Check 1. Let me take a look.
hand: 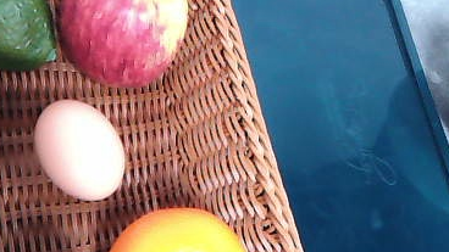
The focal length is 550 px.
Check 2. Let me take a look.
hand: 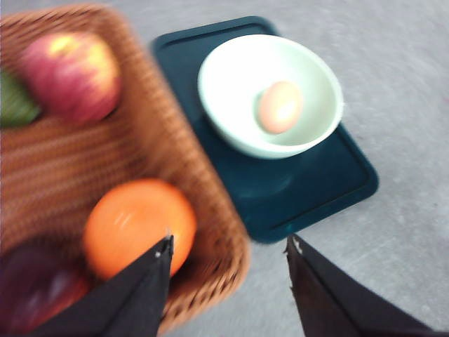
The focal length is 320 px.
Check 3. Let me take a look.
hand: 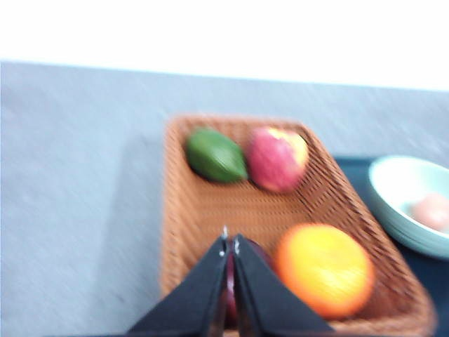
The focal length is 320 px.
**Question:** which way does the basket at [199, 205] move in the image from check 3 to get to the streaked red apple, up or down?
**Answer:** Up.

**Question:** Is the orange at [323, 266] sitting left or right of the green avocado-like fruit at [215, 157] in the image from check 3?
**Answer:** Right.

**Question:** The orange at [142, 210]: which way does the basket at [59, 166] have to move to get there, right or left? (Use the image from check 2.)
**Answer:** Right.

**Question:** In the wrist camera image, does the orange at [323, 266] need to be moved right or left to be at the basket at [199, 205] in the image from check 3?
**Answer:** Left.

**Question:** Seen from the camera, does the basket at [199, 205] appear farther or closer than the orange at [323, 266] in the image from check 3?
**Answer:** Farther.

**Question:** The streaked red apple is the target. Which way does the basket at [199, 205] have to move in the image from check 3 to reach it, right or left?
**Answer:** Right.

